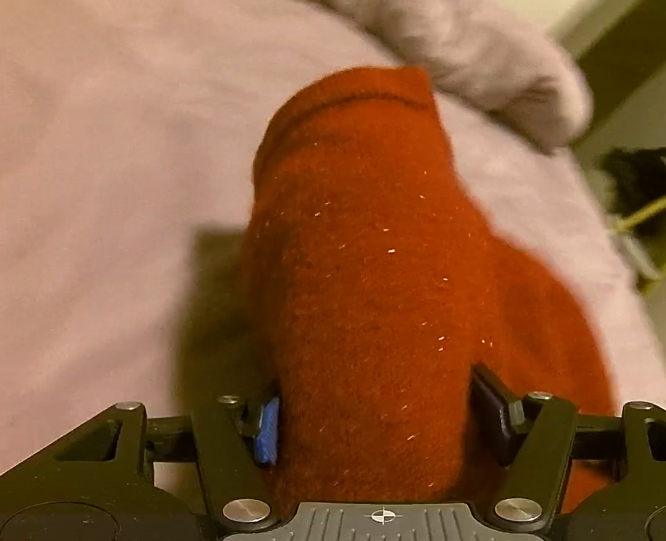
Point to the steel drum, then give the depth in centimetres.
not in view
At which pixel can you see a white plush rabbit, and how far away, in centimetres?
no white plush rabbit in this image
